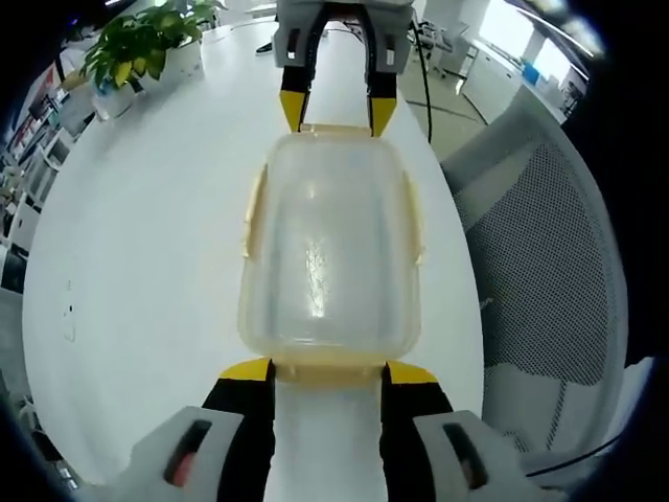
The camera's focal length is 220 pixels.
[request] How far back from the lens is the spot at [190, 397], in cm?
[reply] 15.3 cm
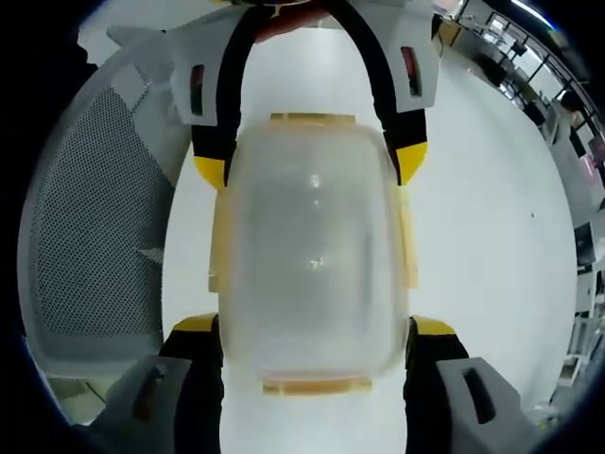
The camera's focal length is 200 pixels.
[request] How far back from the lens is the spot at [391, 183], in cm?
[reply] 19.5 cm
